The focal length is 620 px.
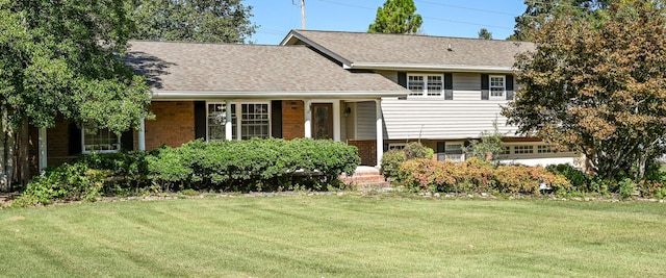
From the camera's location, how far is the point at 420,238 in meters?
9.19

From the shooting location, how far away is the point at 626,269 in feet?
23.9

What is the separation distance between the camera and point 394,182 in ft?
58.0

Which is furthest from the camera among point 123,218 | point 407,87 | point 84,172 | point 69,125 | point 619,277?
point 407,87

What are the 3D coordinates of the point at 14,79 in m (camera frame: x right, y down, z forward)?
(-6.15, -1.14, 11.98)

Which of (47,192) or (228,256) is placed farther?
(47,192)

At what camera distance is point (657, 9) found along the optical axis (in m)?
15.5

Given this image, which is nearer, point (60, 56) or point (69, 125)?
point (60, 56)

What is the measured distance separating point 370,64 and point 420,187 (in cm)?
570

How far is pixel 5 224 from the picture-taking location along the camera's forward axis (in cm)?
1046

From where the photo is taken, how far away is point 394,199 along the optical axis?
14594 millimetres

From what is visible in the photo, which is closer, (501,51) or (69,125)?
(69,125)

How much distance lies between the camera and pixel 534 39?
52.6ft

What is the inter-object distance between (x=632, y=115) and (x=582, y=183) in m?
2.17

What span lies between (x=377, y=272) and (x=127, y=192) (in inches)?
358

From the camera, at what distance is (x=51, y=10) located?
1259cm

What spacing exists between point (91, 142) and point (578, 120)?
513 inches

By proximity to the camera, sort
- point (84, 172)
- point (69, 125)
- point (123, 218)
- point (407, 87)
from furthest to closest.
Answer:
point (407, 87) → point (69, 125) → point (84, 172) → point (123, 218)

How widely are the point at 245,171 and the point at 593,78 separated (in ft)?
28.8

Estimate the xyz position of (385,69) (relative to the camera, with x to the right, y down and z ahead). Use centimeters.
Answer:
(173, -230, 2050)

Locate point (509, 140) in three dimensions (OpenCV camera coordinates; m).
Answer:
(6.62, 0.04, 23.31)

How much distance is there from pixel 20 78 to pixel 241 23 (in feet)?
106

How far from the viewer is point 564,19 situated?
16.0 m
